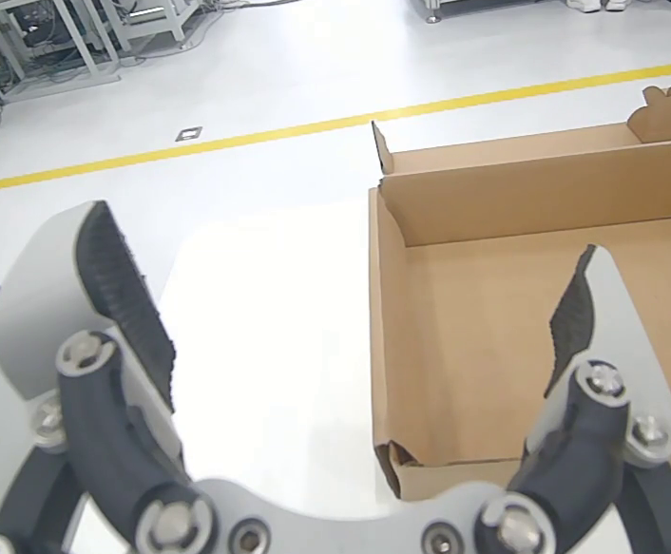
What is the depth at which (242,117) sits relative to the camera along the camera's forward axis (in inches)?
90.31

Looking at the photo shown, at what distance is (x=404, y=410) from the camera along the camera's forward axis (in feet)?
0.809

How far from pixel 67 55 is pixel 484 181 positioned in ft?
13.968

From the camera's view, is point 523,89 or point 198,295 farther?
point 523,89

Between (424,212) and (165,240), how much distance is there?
5.049 feet

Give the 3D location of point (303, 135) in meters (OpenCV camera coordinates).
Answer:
(-0.147, -0.653, 2.049)

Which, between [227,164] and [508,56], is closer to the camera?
[227,164]

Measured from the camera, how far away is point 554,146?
55.9 centimetres

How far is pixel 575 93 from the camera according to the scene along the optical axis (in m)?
1.893

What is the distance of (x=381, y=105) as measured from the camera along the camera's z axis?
6.953 feet

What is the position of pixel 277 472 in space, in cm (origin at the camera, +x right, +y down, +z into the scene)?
(-3.6, 12.2, 29.8)

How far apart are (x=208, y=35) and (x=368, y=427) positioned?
3685mm

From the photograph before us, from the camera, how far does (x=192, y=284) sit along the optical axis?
0.423m

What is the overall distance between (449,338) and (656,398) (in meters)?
0.242

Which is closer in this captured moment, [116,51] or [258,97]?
[258,97]

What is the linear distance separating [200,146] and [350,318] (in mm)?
2033

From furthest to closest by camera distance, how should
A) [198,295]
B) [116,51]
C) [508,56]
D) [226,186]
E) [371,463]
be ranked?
[116,51]
[508,56]
[226,186]
[198,295]
[371,463]

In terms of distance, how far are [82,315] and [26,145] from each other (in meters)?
3.174

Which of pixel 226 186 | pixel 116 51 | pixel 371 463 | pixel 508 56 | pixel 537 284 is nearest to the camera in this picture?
pixel 371 463

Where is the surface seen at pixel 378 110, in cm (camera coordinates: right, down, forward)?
(20.7, -79.0, 209.1)

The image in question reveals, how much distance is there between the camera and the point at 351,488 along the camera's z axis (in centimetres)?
28.5

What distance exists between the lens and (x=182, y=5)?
10.563 ft

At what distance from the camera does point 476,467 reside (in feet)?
0.694
